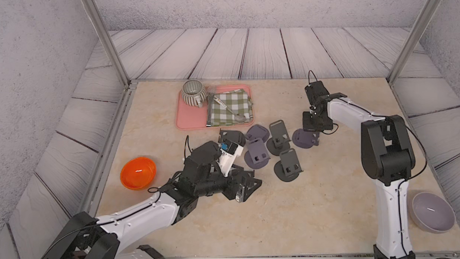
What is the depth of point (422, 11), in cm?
101.2
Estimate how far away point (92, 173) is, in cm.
100.3
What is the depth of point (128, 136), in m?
1.058
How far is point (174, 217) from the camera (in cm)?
60.6
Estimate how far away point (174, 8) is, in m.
1.017
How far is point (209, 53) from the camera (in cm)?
117.3
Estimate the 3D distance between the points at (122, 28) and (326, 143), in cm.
88.6
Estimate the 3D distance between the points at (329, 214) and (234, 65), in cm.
68.7
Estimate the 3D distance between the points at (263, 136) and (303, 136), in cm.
14.6
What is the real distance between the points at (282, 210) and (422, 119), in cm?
65.5
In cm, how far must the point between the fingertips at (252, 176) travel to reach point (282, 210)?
16.2
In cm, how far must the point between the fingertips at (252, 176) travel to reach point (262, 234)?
17.7
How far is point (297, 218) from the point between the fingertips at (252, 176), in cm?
19.9
